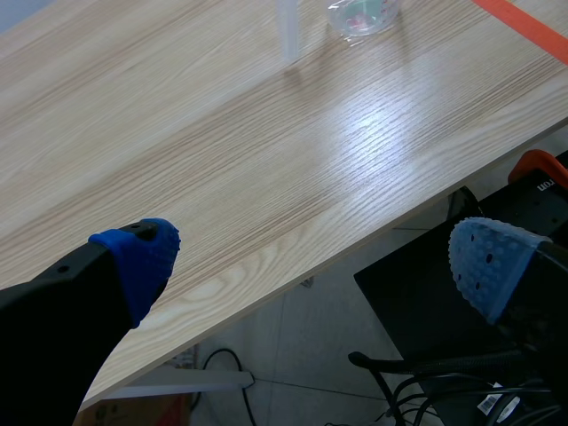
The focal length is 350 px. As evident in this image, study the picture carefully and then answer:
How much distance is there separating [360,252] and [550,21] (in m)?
0.74

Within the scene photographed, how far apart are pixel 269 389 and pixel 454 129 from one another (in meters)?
0.85

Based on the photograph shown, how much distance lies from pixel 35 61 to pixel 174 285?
427mm

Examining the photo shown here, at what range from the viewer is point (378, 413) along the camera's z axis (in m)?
0.84

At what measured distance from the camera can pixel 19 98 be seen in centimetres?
46.3

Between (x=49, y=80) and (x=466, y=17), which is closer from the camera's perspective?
(x=466, y=17)

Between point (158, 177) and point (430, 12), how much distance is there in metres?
0.31

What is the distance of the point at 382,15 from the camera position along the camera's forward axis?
33.6 centimetres

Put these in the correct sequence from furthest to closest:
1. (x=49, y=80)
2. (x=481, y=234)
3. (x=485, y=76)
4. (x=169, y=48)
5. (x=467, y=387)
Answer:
(x=49, y=80)
(x=169, y=48)
(x=467, y=387)
(x=485, y=76)
(x=481, y=234)

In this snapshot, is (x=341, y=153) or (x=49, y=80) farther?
(x=49, y=80)

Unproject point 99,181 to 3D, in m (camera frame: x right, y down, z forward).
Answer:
(-0.196, -0.040, 0.363)

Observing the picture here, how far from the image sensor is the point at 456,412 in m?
0.40

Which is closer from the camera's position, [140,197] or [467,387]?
[140,197]

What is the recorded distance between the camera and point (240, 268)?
284 mm

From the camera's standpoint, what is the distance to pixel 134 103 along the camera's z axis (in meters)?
0.40

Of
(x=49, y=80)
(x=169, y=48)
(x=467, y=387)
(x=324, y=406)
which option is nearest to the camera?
(x=467, y=387)

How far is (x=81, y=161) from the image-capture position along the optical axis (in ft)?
1.25

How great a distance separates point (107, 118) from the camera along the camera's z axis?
40.0cm

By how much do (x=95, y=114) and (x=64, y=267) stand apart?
40.0 centimetres

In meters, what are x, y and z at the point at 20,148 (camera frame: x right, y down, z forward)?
(-0.323, -0.087, 0.419)

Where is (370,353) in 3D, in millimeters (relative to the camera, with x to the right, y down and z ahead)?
(214, 343, 890)

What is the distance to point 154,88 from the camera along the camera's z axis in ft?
1.31

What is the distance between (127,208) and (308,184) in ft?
0.59
